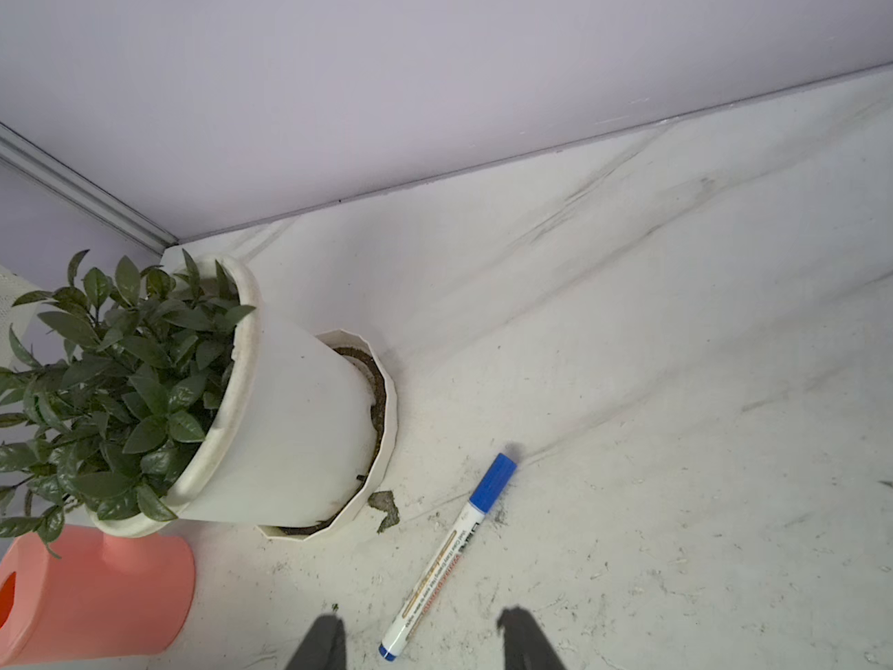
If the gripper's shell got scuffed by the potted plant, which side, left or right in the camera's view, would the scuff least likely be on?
right

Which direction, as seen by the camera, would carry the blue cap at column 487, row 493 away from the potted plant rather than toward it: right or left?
right

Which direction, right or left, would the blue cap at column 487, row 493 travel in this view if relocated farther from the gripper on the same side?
right

